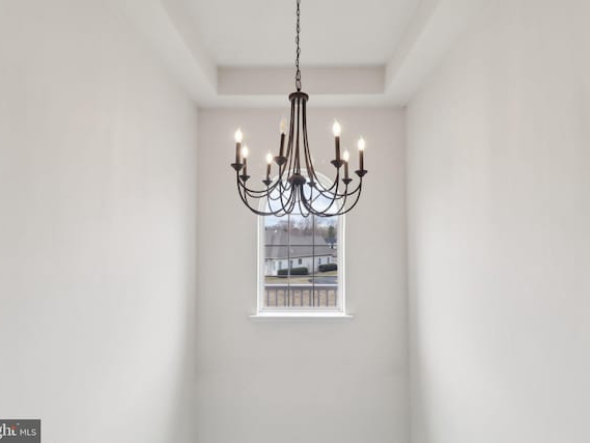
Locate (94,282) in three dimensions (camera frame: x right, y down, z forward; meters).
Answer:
(-0.88, 0.27, 1.65)

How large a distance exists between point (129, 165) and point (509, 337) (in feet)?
6.58

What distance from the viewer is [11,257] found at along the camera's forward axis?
1210mm

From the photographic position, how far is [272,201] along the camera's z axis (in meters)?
3.28

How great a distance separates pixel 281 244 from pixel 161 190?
4.06 feet

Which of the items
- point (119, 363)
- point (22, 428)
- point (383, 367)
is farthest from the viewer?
point (383, 367)

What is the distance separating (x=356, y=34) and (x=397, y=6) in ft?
1.18

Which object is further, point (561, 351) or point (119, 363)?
point (119, 363)

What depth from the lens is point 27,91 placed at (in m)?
1.28

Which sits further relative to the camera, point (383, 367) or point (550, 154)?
point (383, 367)

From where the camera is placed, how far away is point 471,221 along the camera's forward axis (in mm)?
1962

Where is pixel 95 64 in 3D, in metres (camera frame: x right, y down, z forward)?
(-0.88, -0.69, 1.67)

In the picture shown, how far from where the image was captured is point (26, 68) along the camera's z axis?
1272 millimetres

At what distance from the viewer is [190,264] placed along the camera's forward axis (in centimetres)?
297

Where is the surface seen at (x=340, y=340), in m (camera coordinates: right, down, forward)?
(0.38, 0.99, 3.07)

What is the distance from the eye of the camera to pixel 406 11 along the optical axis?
217 centimetres

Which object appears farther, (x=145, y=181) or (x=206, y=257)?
(x=206, y=257)

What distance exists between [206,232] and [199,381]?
4.04 ft

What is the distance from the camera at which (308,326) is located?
3084 mm

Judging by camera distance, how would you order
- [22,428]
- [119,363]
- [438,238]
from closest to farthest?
[22,428] < [119,363] < [438,238]

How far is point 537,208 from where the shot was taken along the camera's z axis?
1.41 metres

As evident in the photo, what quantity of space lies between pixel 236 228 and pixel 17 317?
198 cm

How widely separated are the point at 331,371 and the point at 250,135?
2.09 m
